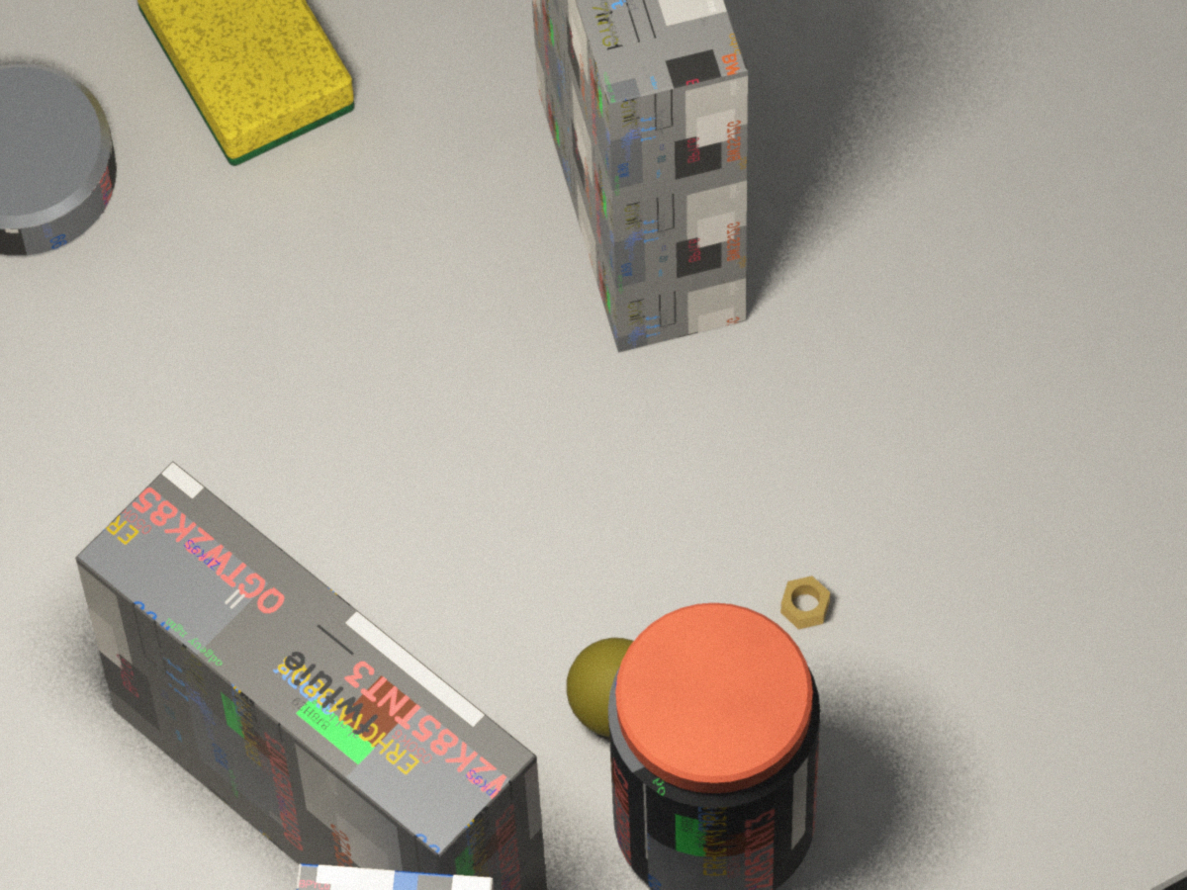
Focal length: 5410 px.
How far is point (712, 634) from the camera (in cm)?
220.6
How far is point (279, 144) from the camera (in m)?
2.468
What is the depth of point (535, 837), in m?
2.231
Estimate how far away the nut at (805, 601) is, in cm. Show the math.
Physical size ≈ 2.4 cm
Edge pixels: (797, 628), (813, 576)
Size in pixels = √((813 - 797)² + (628 - 576)²) = 54 px
Depth = focal length · physical size / size in pixels = 5410 · 2.4 / 54 = 240.4 cm
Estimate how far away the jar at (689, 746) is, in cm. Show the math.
Physical size ≈ 8.5 cm
Edge pixels: (609, 746), (818, 746)
Size in pixels = 818 - 609 = 209 px
Depth = focal length · physical size / size in pixels = 5410 · 8.5 / 209 = 220.0 cm
